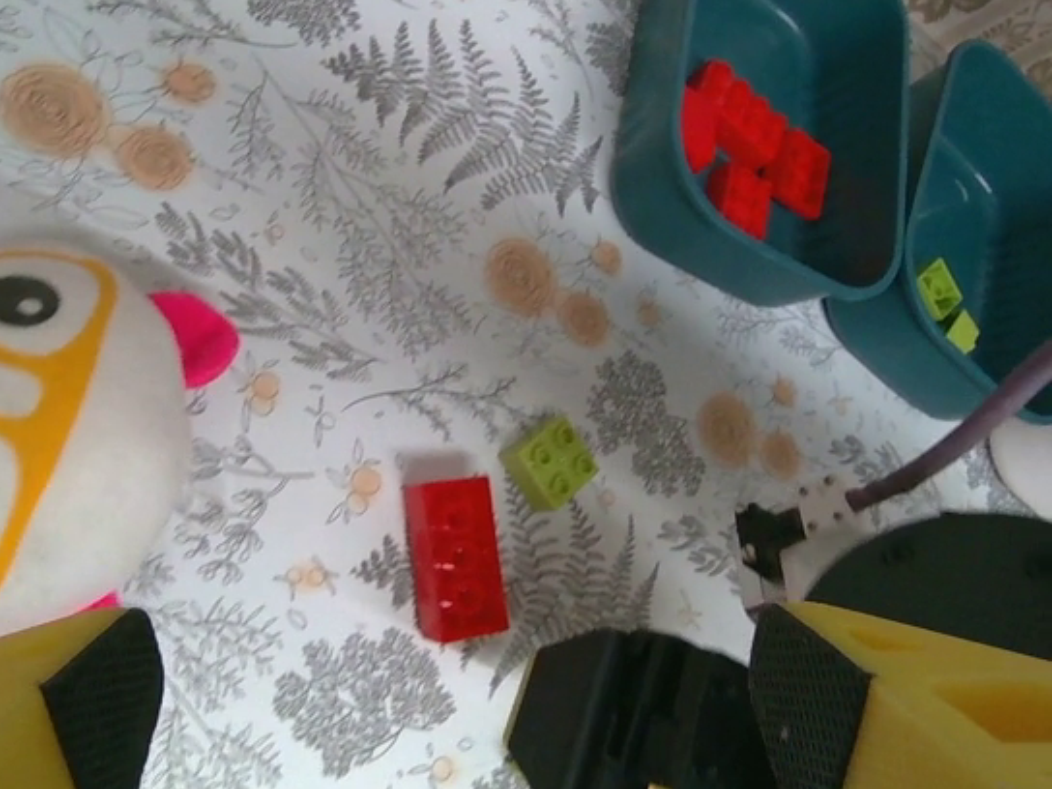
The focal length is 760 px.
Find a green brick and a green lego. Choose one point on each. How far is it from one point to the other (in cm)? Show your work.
Green brick: at (960, 323), depth ~ 47.2 cm
Green lego: at (552, 465), depth ~ 33.8 cm
Difference in the image plane ~ 28.8 cm
Depth difference = 47.2 - 33.8 = 13.4 cm
Distance = sqrt(difference in the image plane**2 + depth difference**2) = sqrt(28.8**2 + 13.4**2) = 31.8 cm
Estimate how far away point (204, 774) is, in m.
0.27
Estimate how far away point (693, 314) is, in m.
0.42
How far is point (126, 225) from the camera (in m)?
0.30
